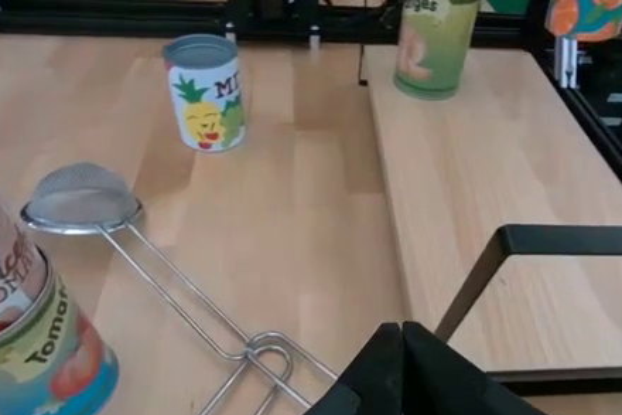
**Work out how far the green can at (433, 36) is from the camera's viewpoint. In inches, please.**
Its depth is about 15.8 in.

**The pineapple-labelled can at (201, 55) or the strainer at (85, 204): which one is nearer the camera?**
It's the strainer.

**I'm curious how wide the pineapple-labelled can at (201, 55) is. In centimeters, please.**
It's about 6.0 cm across.

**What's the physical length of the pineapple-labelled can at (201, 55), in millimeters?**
My estimate is 100 mm.

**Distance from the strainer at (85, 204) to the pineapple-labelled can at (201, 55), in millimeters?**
Just about 161 mm.

